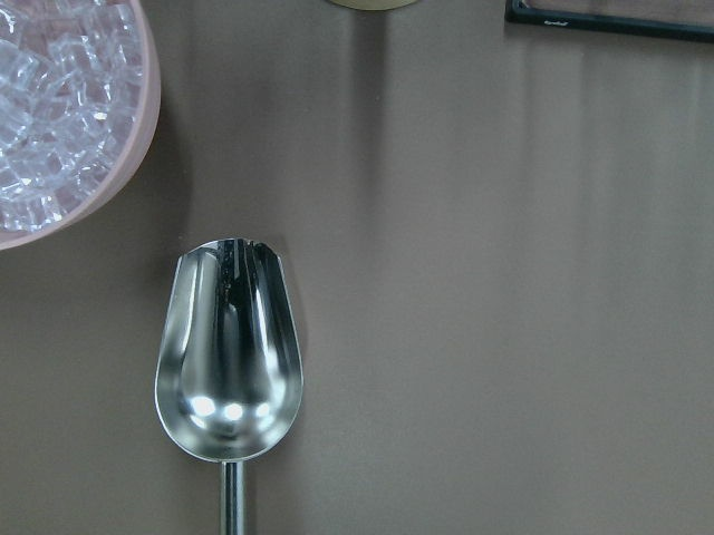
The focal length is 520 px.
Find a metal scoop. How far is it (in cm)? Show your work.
Position in the image: (229, 373)
Endpoints: (155, 386), (301, 386)
Apparent size = 301 - 155 = 146 px
Physical size ≈ 9.7 cm
Depth = focal length · physical size / apparent size = 520 · 9.7 / 146 = 34.5 cm
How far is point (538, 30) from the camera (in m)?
0.369
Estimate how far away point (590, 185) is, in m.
0.378
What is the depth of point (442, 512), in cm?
39.4
